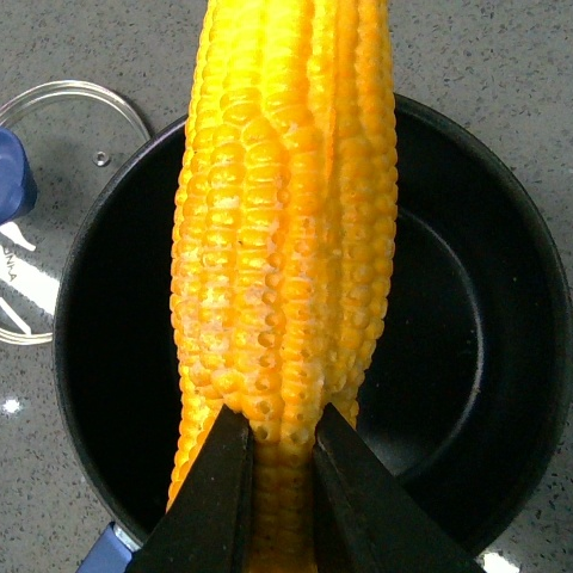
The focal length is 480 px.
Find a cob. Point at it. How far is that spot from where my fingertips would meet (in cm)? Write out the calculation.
Where the fingertips would meet: pixel (259, 399), depth ≈ 10.0 cm
Cob: pixel (287, 211), depth ≈ 8.7 cm
Ahead = object depth − fingertip depth = 8.7 − 10.0 = -1.3 cm
Right of the fingertips ≈ 0.4 cm
Down from the fingertips ≈ -3.7 cm
Total distance = √(ahead² + right² + down²) = √((-1.3)² + 0.4² + (-3.7)²) = 3.9 cm
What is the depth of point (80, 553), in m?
0.254
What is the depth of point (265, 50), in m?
0.093
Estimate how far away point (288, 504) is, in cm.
8.4
